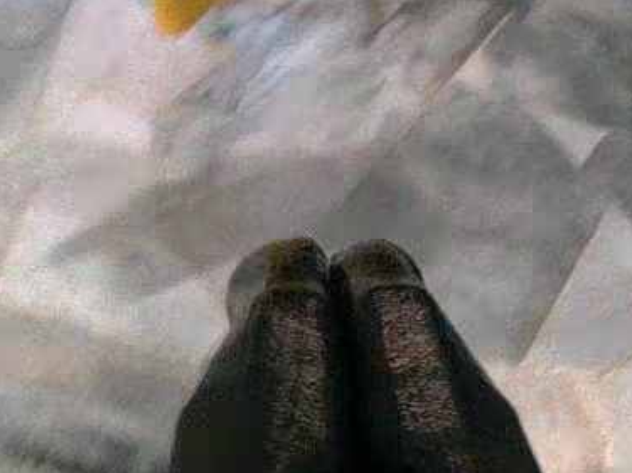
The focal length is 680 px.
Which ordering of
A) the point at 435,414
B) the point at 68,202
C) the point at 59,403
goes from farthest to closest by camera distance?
the point at 68,202, the point at 59,403, the point at 435,414

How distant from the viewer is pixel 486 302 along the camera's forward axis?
78.9 centimetres

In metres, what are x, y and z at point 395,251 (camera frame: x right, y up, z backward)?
(0.011, -0.002, -0.094)

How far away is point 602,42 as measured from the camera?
1.08 metres

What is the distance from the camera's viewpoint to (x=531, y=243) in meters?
0.84

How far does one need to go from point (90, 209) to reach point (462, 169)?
18.77 inches

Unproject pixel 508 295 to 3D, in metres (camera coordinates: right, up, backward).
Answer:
(0.223, -0.069, -0.797)

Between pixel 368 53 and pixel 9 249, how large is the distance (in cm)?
57.5

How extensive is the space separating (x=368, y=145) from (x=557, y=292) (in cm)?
30.0

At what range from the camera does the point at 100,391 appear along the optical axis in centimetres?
68.3

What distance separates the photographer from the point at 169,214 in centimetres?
81.7

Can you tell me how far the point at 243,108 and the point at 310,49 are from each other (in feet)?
0.53

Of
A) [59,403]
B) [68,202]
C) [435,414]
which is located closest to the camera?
[435,414]

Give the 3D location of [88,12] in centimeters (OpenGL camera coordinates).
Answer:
(-34.1, 33.7, -100.2)

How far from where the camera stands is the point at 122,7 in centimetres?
101.8

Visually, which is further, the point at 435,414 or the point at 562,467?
the point at 562,467

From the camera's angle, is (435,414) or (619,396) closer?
(435,414)

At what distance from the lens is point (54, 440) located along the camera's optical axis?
25.60 inches

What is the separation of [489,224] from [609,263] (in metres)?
0.15

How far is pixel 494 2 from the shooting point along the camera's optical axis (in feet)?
3.67

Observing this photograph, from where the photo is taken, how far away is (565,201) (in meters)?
0.88

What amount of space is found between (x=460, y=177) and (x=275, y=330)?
85.0cm

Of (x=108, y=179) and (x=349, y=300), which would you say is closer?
(x=349, y=300)
